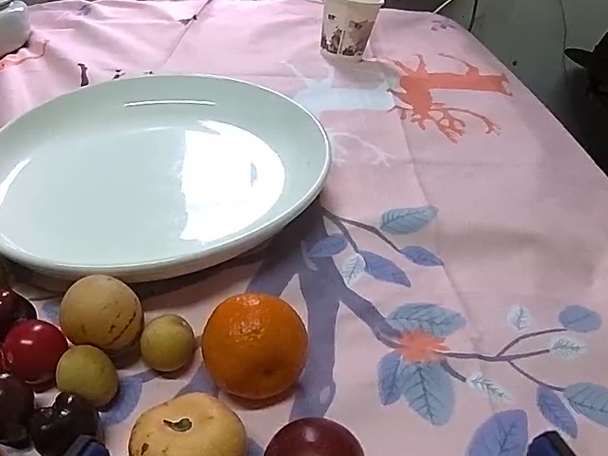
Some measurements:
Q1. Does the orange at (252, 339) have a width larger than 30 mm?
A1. yes

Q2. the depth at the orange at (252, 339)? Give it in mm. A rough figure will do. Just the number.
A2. 201

